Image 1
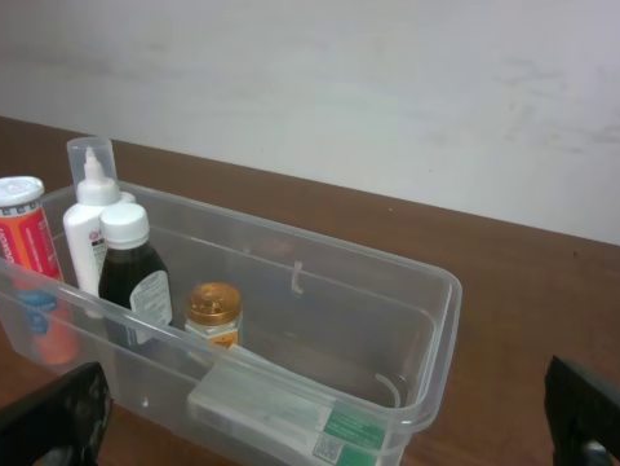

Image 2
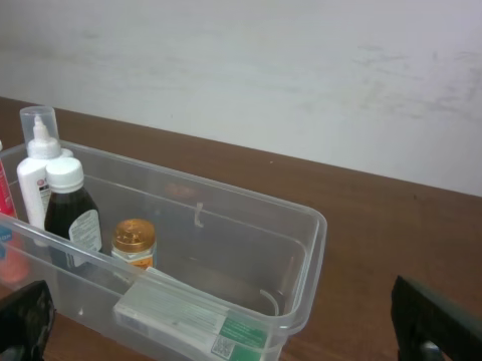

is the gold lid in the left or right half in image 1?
left
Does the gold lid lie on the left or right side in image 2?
left
